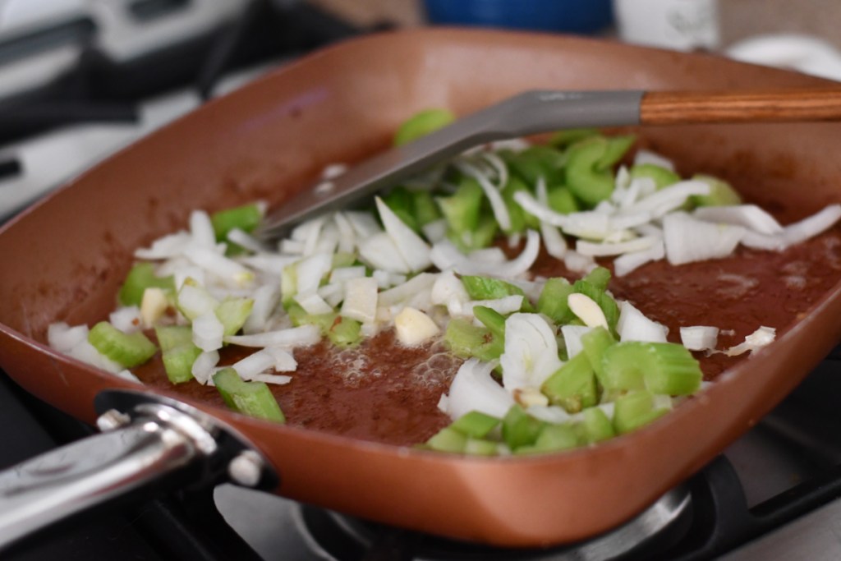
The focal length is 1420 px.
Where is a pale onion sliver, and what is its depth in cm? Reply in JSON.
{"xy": [405, 239], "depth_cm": 50.6}
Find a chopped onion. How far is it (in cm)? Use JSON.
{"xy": [741, 218], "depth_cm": 49.8}
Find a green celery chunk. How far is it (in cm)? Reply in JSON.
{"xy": [652, 369], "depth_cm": 40.7}
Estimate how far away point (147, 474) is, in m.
0.383
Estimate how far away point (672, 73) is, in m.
0.540
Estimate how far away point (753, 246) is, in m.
0.494
